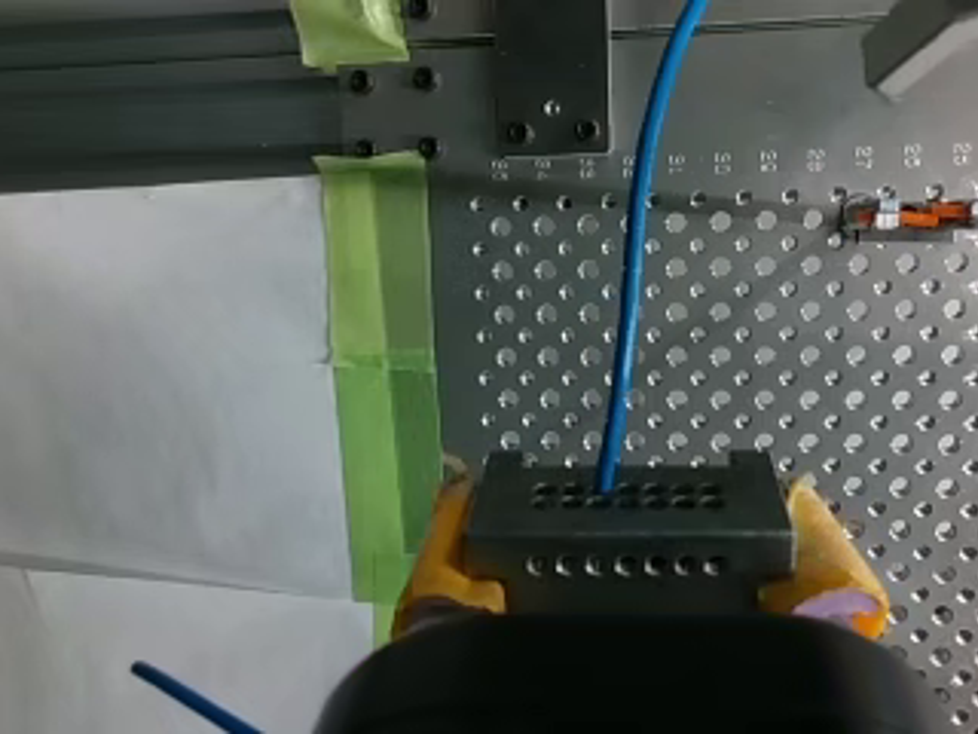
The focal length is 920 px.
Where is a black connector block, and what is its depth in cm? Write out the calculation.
Pixel: (628, 506)
Opposite edges: (466, 532), (790, 532)
Size in pixels = 790 - 466 = 324 px
Actual size ≈ 4.2 cm
Depth = focal length * actual size / size in pixels = 920 * 4.2 / 324 = 11.9 cm
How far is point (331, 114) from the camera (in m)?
0.427
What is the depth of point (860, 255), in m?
0.403
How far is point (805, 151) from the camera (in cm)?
39.8
